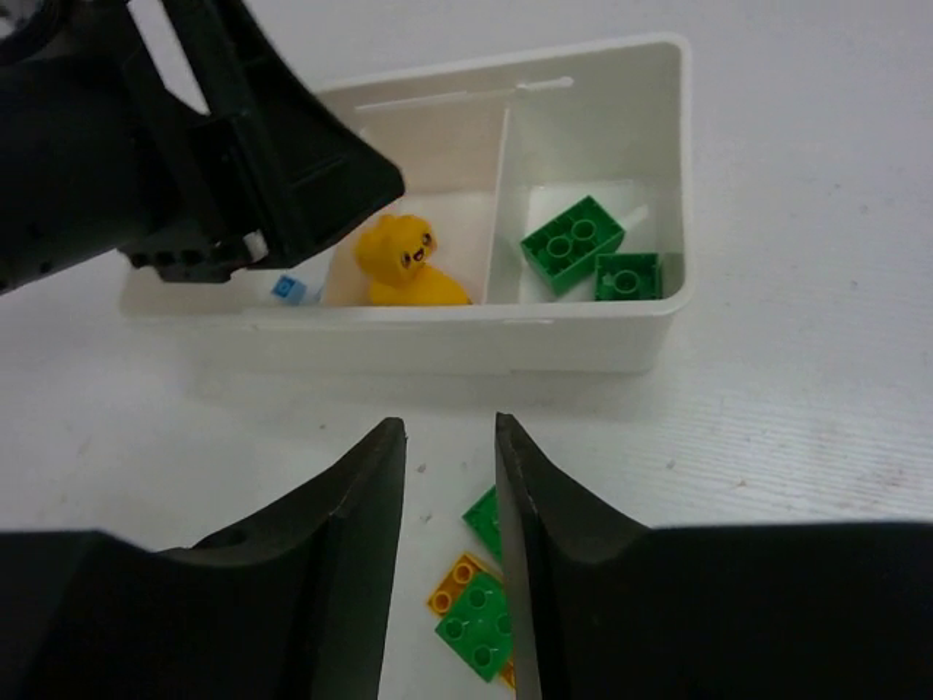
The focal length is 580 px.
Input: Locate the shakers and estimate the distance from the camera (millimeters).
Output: No shakers in this image.
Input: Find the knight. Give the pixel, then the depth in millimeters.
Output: Knight not visible.
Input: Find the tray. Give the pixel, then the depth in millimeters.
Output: 438,343, 277 millimetres
